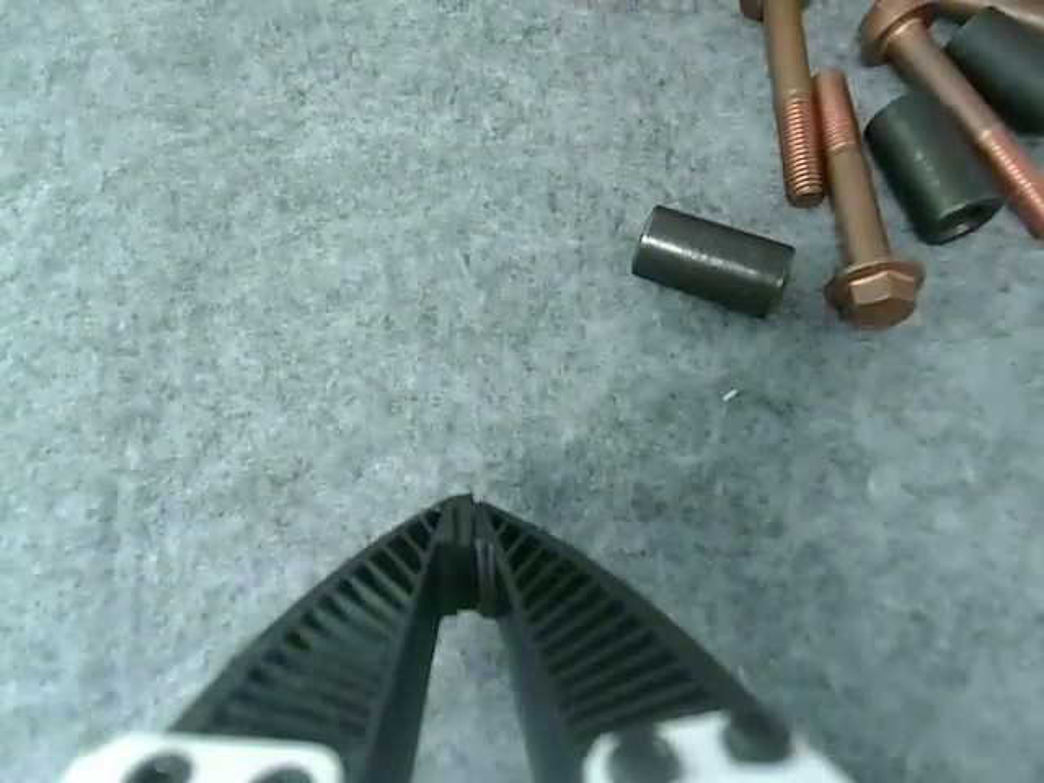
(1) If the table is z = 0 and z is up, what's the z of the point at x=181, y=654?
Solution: 0 mm
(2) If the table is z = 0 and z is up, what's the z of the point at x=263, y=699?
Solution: 79 mm
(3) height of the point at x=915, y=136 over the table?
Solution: 15 mm
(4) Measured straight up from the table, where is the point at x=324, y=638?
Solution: 69 mm
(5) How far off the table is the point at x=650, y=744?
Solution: 83 mm
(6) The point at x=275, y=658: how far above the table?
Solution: 72 mm
